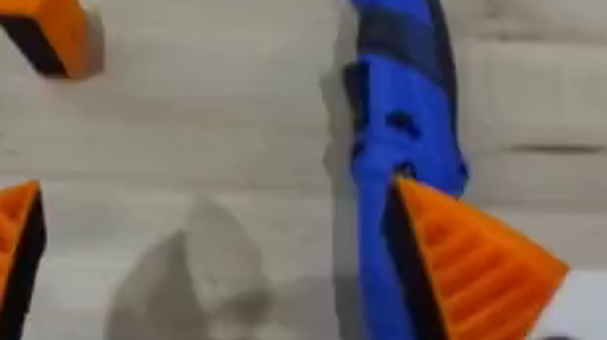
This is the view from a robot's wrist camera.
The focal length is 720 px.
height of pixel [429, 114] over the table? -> Around 3.9 centimetres
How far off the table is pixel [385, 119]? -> Around 3.7 centimetres
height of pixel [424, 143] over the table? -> Around 4.1 centimetres
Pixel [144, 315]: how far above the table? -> Around 0.0 centimetres
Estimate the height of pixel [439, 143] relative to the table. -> Around 4.0 centimetres
